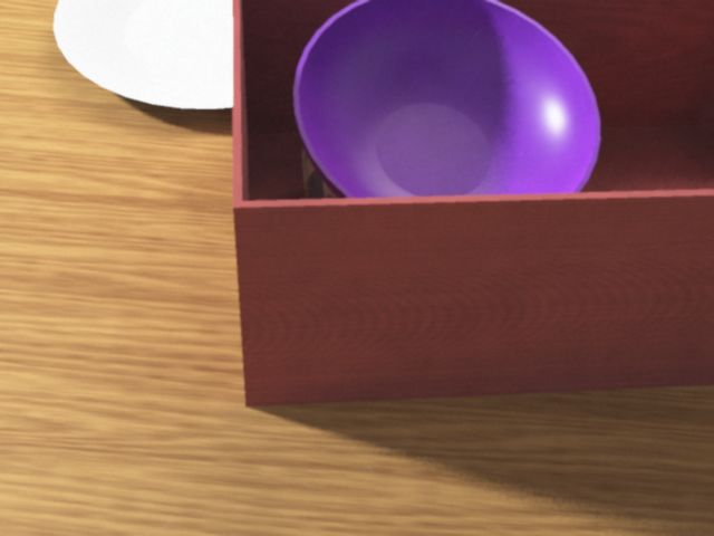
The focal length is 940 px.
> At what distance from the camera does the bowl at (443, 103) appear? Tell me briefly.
62.2 centimeters or so.
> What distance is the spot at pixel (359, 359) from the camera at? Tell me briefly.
Somewhere near 55.3 centimeters.
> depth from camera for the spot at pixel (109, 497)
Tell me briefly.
Depth: 53.4 centimeters.
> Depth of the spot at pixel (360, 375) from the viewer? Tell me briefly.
Maybe 56.6 centimeters.
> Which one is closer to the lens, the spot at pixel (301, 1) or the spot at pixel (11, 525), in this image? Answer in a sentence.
The nearer one is the spot at pixel (11, 525).
